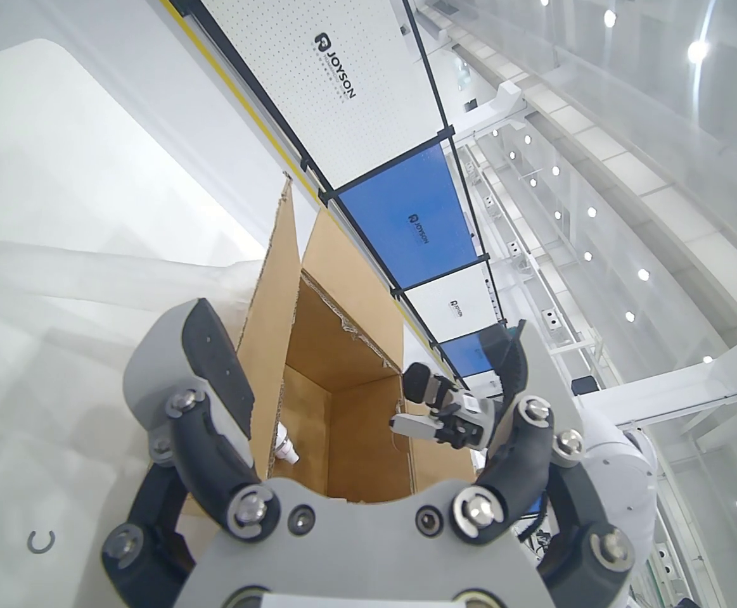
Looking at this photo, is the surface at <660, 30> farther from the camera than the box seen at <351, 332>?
Yes
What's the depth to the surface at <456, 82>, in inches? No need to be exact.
245 inches
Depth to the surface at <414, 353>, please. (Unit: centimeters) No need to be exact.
366 centimeters
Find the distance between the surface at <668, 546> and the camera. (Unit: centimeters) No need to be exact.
435 centimeters
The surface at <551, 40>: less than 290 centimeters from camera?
No
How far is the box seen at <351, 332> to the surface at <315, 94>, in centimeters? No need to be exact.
221 centimeters
